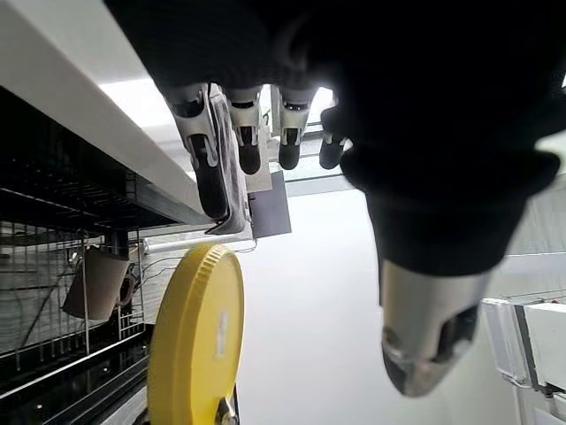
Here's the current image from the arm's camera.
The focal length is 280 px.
which of the spot at (118, 229) and the spot at (488, 271) does the camera see from farther away the spot at (118, 229)
What distance is the spot at (473, 292) from the camera at? Give it in meters. 0.063 m
The spot at (217, 158) or the spot at (142, 152): which one is nearer the camera? the spot at (217, 158)
Tell me how far into the scene the spot at (198, 72) sits, measured from the camera. Give it in meters. 0.078 m
Estimate the true distance between the spot at (473, 292) and the spot at (142, 152). Give it in meters. 0.231 m
How far is the spot at (208, 195) from where the picture was taken? Give it in meters. 0.151 m
